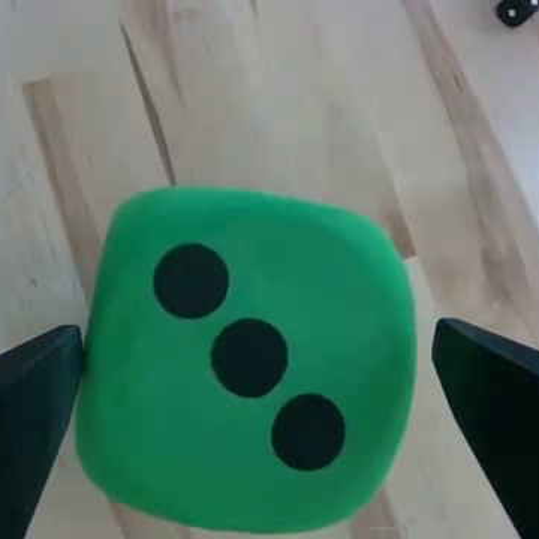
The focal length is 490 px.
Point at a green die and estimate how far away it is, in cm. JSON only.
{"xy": [241, 404], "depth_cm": 10.9}
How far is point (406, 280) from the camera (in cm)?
12.0
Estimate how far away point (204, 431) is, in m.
0.108
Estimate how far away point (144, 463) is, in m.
0.106
